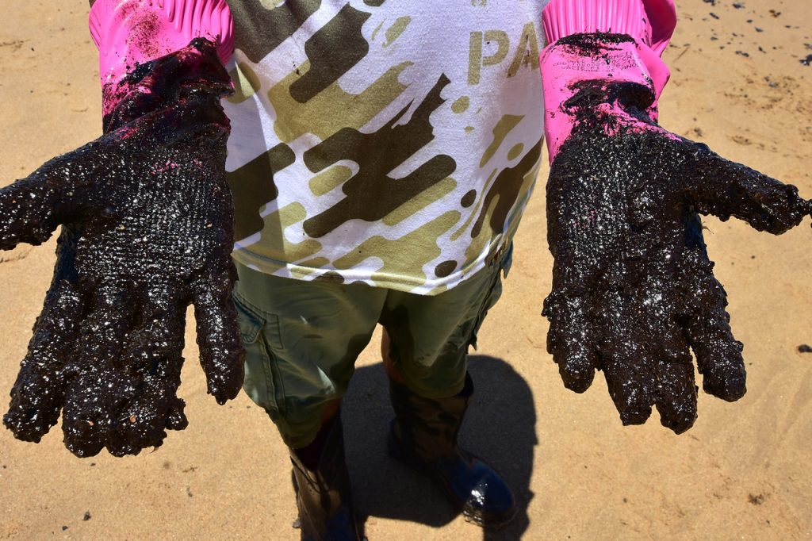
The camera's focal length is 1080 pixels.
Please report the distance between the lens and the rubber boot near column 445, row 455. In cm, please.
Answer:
Close to 176 cm.
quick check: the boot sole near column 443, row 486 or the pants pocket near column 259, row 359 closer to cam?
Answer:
That's the pants pocket.
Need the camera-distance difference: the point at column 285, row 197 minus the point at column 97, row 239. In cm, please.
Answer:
The gap is 20 cm.
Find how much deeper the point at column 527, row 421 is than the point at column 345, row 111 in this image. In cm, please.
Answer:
The point at column 527, row 421 sits 69 cm further back.
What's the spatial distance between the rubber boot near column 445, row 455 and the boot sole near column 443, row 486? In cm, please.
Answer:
roughly 6 cm
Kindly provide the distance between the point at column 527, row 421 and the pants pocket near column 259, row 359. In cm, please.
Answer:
Close to 64 cm.
